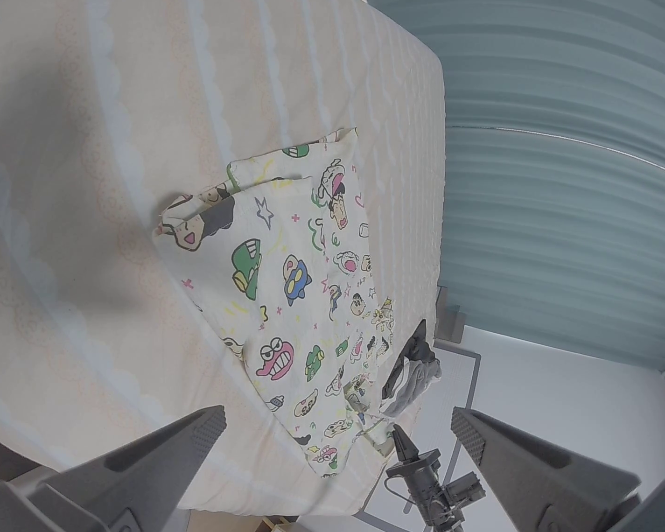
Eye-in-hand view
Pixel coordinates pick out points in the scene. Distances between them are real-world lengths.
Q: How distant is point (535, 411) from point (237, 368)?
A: 216.6 centimetres
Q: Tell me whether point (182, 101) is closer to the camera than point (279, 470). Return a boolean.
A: true
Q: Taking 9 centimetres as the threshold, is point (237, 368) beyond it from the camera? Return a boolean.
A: true
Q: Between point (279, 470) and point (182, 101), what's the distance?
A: 46.1 centimetres
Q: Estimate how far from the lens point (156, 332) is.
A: 14.5 centimetres
